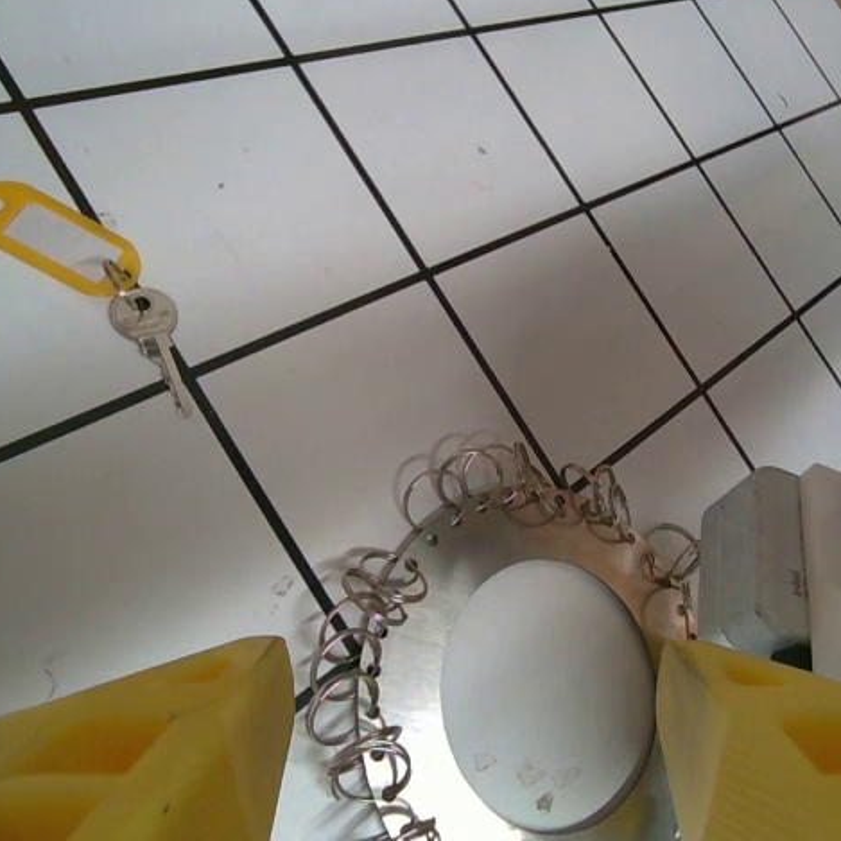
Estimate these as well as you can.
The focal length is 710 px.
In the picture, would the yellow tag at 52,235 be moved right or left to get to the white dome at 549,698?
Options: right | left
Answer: right
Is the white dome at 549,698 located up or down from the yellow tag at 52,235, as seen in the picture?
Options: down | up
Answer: down
